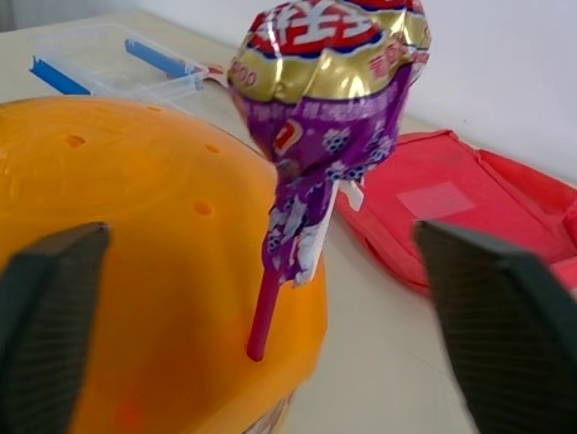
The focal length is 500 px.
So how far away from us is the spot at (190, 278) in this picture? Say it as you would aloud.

twelve centimetres

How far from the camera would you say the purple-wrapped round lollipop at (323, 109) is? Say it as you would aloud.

eight centimetres

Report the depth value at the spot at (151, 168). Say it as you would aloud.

fourteen centimetres

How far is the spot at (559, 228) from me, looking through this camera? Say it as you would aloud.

forty-nine centimetres

